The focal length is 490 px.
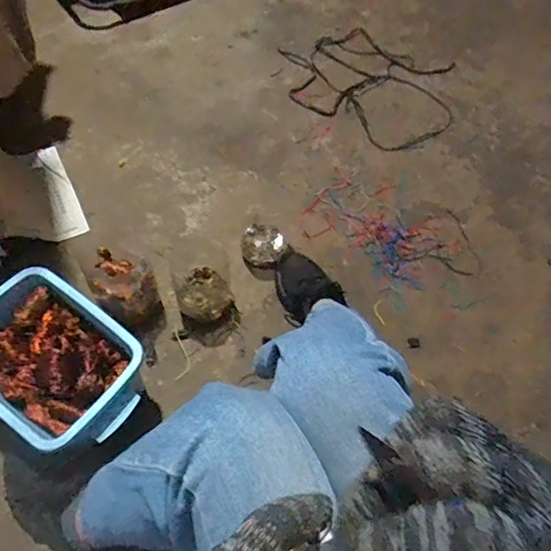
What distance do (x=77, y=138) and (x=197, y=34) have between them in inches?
17.36

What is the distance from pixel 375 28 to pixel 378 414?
3.967ft

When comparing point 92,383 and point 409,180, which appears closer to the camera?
point 92,383

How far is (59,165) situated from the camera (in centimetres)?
105.7

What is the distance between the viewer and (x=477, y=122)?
1186 mm

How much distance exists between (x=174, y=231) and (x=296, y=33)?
2.139 feet

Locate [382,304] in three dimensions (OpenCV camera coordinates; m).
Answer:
(0.211, 0.057, 0.969)

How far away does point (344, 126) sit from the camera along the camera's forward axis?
45.52 inches

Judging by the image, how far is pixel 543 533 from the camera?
10.55 inches

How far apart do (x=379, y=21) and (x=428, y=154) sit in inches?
17.97

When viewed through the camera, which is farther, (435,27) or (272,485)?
(435,27)

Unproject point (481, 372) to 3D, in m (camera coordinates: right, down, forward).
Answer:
(0.389, 0.184, 0.930)

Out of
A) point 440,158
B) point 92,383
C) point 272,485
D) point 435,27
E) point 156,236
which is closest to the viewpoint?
point 272,485

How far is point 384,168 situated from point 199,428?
0.83 metres

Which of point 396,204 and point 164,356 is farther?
point 396,204

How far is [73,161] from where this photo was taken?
1067mm

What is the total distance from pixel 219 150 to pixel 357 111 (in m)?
0.35

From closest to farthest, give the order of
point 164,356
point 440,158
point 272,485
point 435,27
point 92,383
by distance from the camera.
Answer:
1. point 272,485
2. point 92,383
3. point 164,356
4. point 440,158
5. point 435,27

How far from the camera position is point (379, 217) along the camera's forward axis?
1.05m

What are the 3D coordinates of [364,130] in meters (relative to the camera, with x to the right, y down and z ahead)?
(0.210, -0.341, 1.160)

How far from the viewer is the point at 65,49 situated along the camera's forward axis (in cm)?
123.0

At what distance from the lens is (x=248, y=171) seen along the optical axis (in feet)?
3.63

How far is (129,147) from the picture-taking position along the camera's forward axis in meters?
1.10
